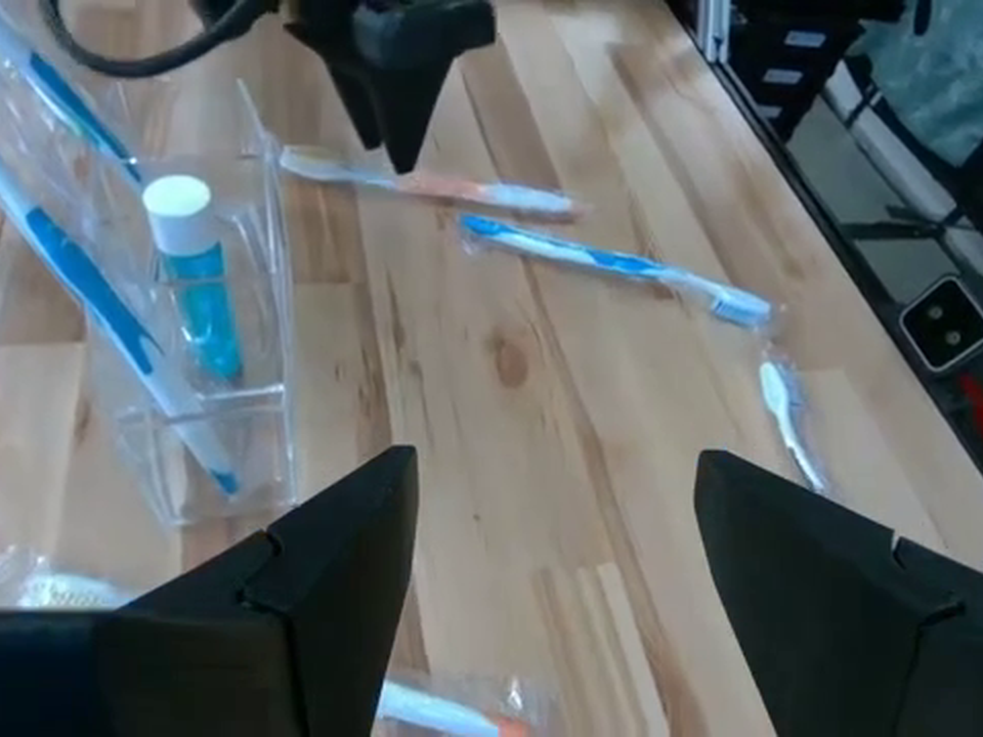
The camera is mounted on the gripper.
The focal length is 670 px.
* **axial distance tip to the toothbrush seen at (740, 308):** 27.7 cm
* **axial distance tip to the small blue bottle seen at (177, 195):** 14.5 cm
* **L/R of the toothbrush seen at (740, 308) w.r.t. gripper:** Right
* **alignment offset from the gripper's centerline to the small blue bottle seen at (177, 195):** Left: 12.6 cm; up: 3.5 cm
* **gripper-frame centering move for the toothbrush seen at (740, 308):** Right: 12.7 cm; down: 4.0 cm
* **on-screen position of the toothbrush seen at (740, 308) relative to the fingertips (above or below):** Above
